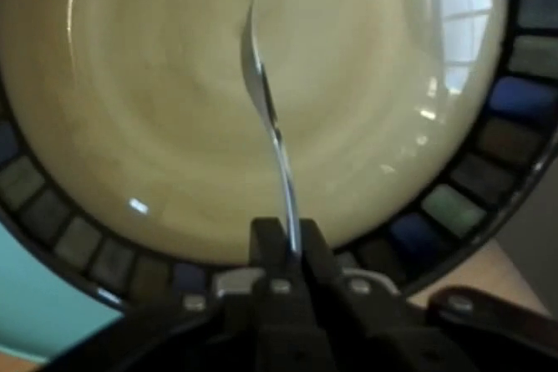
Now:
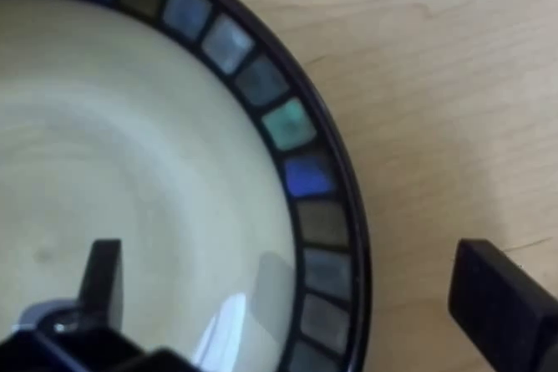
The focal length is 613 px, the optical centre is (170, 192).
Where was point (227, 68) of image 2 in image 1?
out of view
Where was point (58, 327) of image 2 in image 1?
on the gripper
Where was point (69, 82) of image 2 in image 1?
out of view
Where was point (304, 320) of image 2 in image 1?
out of view
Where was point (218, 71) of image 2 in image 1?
out of view
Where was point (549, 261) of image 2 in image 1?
out of view
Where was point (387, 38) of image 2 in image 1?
out of view
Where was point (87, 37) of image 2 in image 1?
out of view
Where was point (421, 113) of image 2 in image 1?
out of view
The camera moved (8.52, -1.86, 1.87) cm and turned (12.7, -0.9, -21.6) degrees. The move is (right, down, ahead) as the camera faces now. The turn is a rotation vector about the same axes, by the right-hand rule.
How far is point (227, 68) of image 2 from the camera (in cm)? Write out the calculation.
Match in image 1: out of view, so can't triangulate
Estimated depth ≈ 17.1 cm
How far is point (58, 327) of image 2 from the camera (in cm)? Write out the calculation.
Match in image 1: it moves with the camera, so can't triangulate
Estimated depth ≈ 11.3 cm
